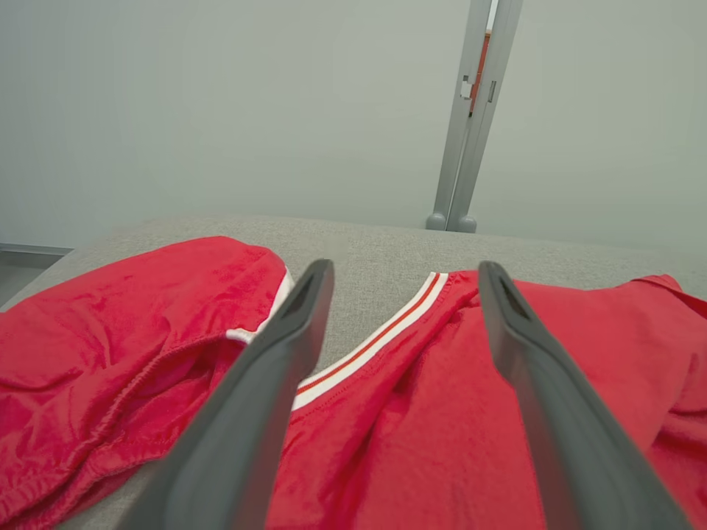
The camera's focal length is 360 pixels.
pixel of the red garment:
[409, 442]
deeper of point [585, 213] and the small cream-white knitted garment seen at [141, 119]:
no small cream-white knitted garment visible
